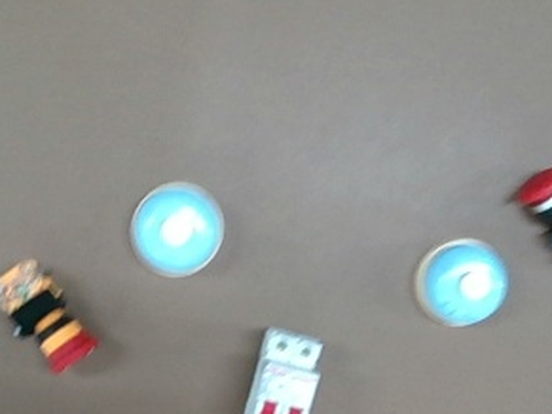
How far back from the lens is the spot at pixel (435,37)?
0.552 m
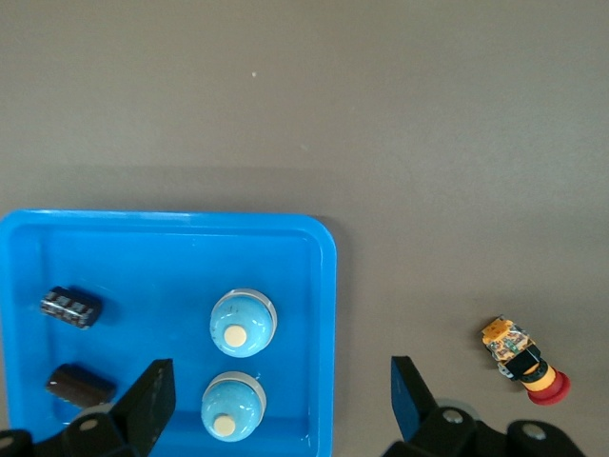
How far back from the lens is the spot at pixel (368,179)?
0.348 m
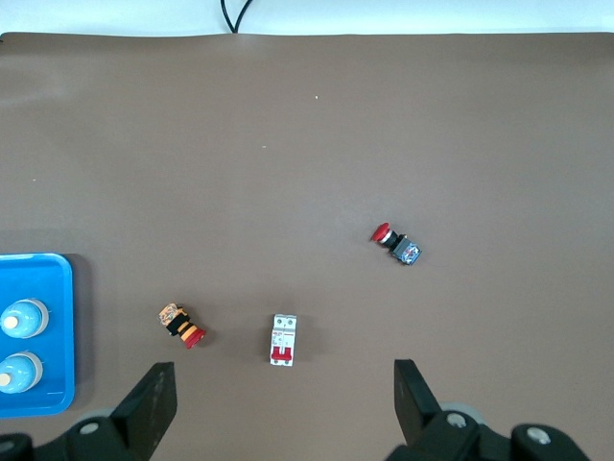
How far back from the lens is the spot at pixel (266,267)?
0.641 m
